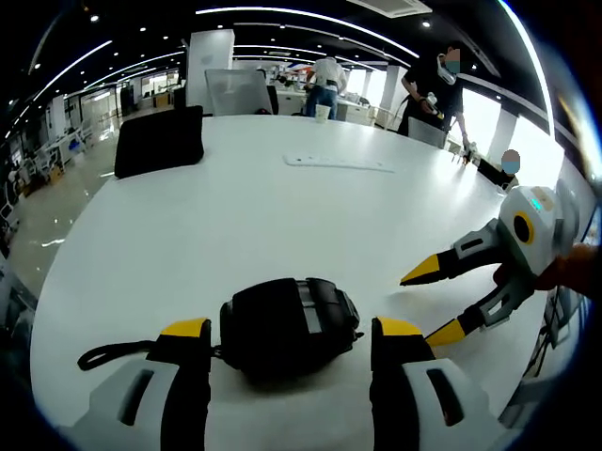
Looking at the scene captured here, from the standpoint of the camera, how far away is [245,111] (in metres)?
0.956

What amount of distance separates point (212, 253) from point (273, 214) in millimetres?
106

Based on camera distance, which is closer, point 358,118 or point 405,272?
point 405,272

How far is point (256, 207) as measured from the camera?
0.963ft

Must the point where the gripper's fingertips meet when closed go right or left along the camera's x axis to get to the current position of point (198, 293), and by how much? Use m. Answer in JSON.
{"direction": "left", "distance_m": 0.103}

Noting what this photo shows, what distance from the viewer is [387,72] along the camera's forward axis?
423.1 centimetres

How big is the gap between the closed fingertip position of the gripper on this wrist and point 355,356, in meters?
0.083

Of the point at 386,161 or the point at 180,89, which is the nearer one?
the point at 386,161

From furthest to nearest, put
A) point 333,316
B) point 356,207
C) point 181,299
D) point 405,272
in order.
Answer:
point 356,207 > point 405,272 > point 181,299 > point 333,316

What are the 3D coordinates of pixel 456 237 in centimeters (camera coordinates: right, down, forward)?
(32.8, 1.8, 31.0)

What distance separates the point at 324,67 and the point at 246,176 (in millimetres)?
2386

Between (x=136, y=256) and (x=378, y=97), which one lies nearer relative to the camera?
(x=136, y=256)

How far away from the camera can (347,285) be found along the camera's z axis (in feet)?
0.686

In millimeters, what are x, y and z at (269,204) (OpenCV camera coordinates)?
(-42, -37, 302)

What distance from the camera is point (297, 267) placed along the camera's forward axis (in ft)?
0.722

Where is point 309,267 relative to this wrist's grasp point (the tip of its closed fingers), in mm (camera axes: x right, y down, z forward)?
(11, -14, 107)

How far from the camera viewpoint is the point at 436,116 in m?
0.969

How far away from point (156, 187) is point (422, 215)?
0.534 m

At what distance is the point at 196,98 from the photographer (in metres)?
3.065

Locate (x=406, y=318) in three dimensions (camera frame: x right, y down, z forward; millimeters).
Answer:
(122, 99, 180)

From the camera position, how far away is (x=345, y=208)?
0.322 metres

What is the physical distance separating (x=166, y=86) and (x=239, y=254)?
19.723ft

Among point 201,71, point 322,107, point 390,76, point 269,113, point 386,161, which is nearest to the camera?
point 386,161

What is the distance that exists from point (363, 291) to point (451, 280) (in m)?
0.162

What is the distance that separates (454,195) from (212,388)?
723 millimetres

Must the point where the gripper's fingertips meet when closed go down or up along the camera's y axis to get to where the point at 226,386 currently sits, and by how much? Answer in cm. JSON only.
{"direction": "down", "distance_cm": 6.9}

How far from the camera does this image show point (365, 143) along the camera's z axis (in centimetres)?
69.5
